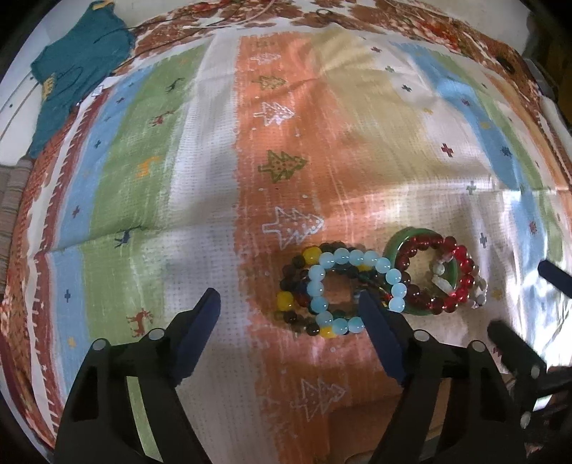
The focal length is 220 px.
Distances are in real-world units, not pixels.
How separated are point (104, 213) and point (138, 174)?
0.195ft

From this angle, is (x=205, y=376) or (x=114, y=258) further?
(x=114, y=258)

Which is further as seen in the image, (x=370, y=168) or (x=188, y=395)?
(x=370, y=168)

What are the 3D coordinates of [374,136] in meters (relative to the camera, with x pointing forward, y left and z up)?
(0.194, -0.085, 0.100)

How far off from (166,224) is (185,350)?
125mm

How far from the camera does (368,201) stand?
0.529 ft

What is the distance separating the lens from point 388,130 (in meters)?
0.197

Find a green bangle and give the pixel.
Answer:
[397,243]

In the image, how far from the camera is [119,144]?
206 mm

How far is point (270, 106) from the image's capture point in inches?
8.26

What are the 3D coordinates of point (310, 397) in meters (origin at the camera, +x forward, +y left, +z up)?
(0.127, -0.015, -0.117)

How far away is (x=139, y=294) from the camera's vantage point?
5.81 inches

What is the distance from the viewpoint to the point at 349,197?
0.532 feet

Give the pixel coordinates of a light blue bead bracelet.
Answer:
[353, 289]

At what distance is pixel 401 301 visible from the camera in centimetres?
13.2

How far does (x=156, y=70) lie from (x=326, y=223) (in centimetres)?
42.5

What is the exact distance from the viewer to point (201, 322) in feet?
0.288

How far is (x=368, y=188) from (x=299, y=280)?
0.089 meters

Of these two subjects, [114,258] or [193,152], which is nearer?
[114,258]

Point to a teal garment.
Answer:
(74, 71)

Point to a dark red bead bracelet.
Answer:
(418,278)
